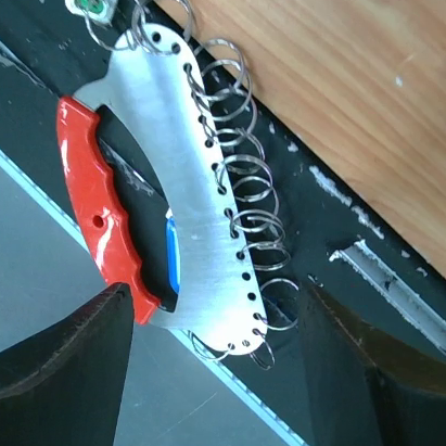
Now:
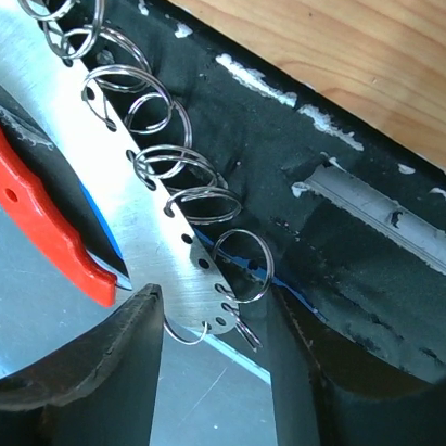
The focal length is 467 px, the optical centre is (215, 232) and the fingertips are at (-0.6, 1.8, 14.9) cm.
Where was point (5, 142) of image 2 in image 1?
[112, 182]
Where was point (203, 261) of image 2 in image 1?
[252, 294]
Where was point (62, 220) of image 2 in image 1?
[132, 249]
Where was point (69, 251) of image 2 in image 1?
[131, 273]
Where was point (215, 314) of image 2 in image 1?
[243, 337]
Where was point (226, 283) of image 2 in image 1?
[264, 313]
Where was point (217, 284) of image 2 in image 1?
[256, 313]
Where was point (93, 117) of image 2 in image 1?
[213, 182]
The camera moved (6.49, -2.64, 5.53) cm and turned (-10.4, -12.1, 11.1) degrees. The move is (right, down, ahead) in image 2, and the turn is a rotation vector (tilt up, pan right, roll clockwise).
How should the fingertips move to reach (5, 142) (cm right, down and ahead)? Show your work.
Match in image 1: (112, 182)
Lens distortion: small
With the camera's turn undone = (112, 182) rotated by (10.4, 12.1, -11.1) degrees = (194, 108)
Shift in x = 194 - 5 = 189 px
Pixels from centre = 194 - 215 = -21 px
Depth = (focal length × move right - pixels from centre × move ahead) / shift = (467 × 6.49 - (-21) × 5.53) / 189 = (3030.83 - (-116.13)) / 189 = 3146.96 / 189 = 16.7 cm
Right of the camera = (x - centre x) × depth / focal length = (5 - 215) × 16.7 / 467 = -7.5 cm
Down from the camera = (y - centre y) × depth / focal length = (142 - 232) × 16.7 / 467 = -3.2 cm
Offset = (right, down, depth) - fingertips = (-7.5, -3.2, 16.7) - (-0.6, 1.8, 14.9) = (-6.9, -5.0, 1.8) cm
Between the fingers? no
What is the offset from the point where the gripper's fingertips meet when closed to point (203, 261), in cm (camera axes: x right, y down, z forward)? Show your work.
Match in image 1: (252, 294)
Lens distortion: small
With the camera's turn undone = (252, 294) rotated by (10.4, 12.1, -11.1) degrees = (357, 191)
Shift in x = 357 - 203 = 154 px
Pixels from centre = 357 - 215 = 142 px
Depth = (focal length × move right - pixels from centre × move ahead) / shift = (467 × 6.49 - 142 × 5.53) / 154 = (3030.83 - 785.26) / 154 = 2245.57 / 154 = 14.6 cm
Right of the camera = (x - centre x) × depth / focal length = (203 - 215) × 14.6 / 467 = -0.4 cm
Down from the camera = (y - centre y) × depth / focal length = (261 - 232) × 14.6 / 467 = 0.9 cm
Offset = (right, down, depth) - fingertips = (-0.4, 0.9, 14.6) - (-0.6, 1.8, 14.9) = (0.2, -0.9, -0.3) cm
Between the fingers? yes
